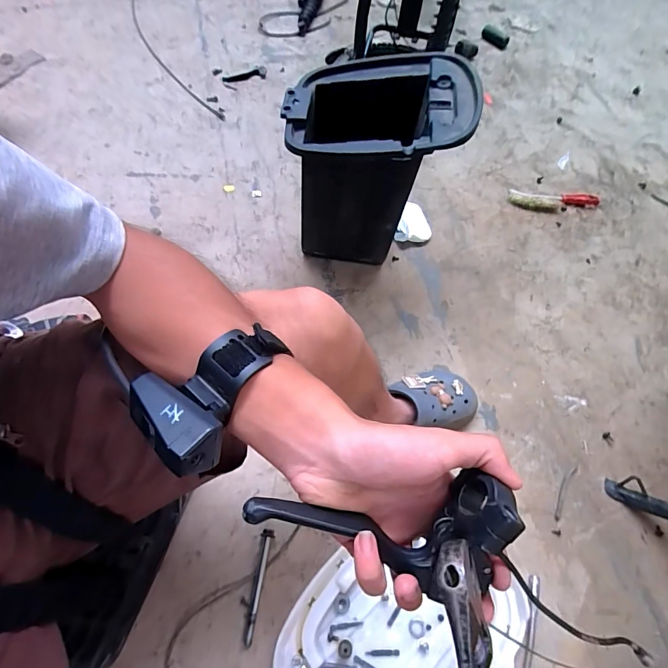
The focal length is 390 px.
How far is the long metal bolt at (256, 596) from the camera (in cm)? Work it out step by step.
Endpoints: (269, 528), (245, 648)
Physical size ≈ 18.1 cm
Size in pixels = sqrt((269 - 245)^2 + (648 - 528)^2) = 122 px
Depth = focal length * physical size / size in pixels = 390 * 18.1 / 122 = 57.9 cm
